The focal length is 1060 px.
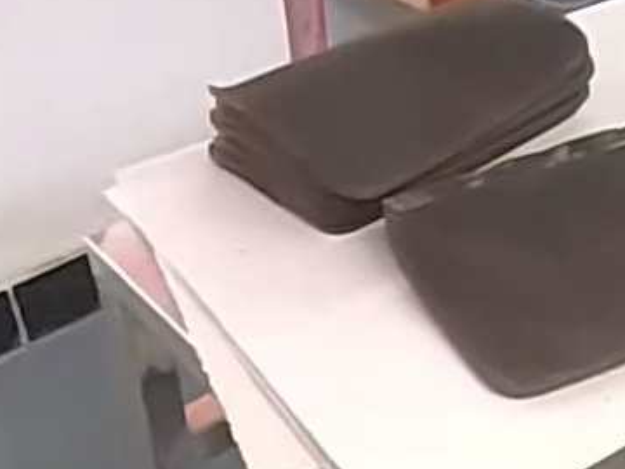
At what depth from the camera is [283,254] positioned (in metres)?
0.606

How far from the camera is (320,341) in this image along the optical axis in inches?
22.42

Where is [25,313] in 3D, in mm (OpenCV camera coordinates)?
(-452, 124, 1682)

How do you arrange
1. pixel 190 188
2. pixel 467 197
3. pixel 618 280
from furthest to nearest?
1. pixel 190 188
2. pixel 467 197
3. pixel 618 280

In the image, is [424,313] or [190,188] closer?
[424,313]

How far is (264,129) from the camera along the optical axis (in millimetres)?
634

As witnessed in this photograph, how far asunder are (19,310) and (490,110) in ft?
3.865

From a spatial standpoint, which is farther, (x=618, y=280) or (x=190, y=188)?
(x=190, y=188)

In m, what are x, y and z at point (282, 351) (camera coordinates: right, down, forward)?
(-0.016, 0.064, 0.579)

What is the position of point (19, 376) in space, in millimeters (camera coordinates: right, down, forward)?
(-433, 209, 1586)

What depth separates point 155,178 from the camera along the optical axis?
2.326 feet

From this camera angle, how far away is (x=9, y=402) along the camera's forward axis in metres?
1.549

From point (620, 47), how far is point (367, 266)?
28.3cm

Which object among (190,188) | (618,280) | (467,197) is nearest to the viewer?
(618,280)

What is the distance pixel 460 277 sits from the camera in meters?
0.561

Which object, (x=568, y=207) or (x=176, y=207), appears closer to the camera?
(x=568, y=207)

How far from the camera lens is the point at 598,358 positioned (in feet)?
1.671

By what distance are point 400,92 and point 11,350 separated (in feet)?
3.754

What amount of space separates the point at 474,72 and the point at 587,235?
0.517ft

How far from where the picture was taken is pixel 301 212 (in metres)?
0.627

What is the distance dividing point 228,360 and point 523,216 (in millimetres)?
182

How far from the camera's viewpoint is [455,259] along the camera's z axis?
0.567 meters

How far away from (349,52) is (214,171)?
11.7 centimetres
